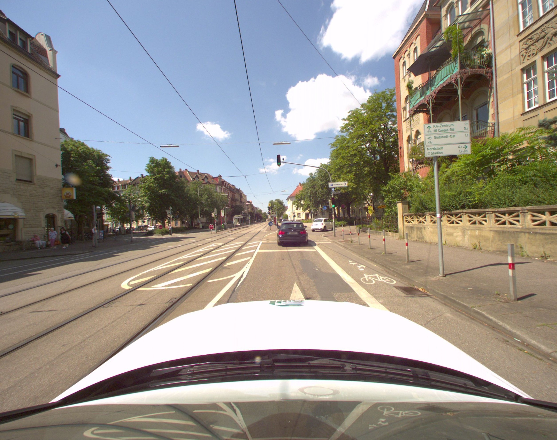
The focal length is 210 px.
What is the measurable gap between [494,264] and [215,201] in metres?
60.2

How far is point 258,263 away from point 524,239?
7.87 m

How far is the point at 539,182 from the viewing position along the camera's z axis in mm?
6713

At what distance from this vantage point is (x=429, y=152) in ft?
15.9

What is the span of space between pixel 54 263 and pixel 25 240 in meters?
9.87

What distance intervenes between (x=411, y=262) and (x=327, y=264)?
8.06 feet

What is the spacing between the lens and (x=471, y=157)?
27.2ft

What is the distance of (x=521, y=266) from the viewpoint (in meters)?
4.90

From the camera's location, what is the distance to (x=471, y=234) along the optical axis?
745cm

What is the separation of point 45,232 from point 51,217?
1.37 metres

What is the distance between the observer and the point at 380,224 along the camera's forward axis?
15113mm

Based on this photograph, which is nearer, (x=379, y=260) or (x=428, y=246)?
(x=379, y=260)

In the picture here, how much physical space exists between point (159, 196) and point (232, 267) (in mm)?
36202

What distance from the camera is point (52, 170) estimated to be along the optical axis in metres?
19.2

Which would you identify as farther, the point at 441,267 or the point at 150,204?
the point at 150,204

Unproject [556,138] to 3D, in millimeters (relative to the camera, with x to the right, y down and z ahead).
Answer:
(5915, -1715, 4389)

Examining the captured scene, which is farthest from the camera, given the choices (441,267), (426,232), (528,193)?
(426,232)

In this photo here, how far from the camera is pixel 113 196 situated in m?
34.1

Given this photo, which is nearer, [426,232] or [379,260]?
[379,260]

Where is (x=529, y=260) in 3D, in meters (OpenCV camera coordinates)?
(6.52, 1.04, 5.39)

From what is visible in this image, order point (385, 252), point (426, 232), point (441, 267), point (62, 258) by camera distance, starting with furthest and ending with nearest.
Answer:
point (62, 258), point (426, 232), point (385, 252), point (441, 267)

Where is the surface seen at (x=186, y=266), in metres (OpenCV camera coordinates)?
(-3.06, 1.54, 7.26)

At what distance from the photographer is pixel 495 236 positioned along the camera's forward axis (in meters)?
6.62
